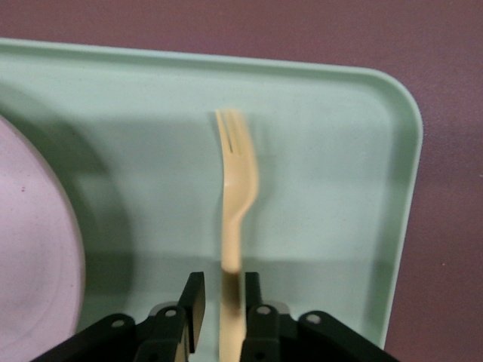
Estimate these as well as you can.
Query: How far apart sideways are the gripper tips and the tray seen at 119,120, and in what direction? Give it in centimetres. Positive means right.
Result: -6
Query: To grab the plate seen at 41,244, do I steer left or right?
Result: left
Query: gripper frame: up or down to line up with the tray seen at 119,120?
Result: up
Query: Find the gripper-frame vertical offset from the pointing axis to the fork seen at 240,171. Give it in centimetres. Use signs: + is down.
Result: -7
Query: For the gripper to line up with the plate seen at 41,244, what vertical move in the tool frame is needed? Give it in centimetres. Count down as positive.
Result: -2
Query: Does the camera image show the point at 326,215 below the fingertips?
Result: no
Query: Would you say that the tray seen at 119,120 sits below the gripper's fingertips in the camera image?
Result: no
